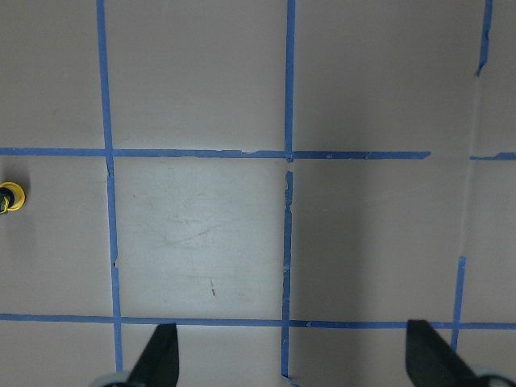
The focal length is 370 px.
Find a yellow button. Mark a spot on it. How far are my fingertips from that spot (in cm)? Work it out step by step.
Where the fingertips would meet: at (289, 329), depth: about 16.0 cm
Yellow button: at (12, 198), depth: about 49.3 cm
Ahead = object depth - fingertip depth = 49.3 - 16.0 = 33.3 cm
Right of the fingertips: about -34.0 cm
Down from the fingertips: about -5.3 cm
Straight-line distance = sqrt(ahead^2 + right^2 + down^2) = sqrt(33.3^2 + (-34.0)^2 + (-5.3)^2) = 47.9 cm
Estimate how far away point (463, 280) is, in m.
0.520
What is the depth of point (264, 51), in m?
0.476
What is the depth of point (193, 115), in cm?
49.0
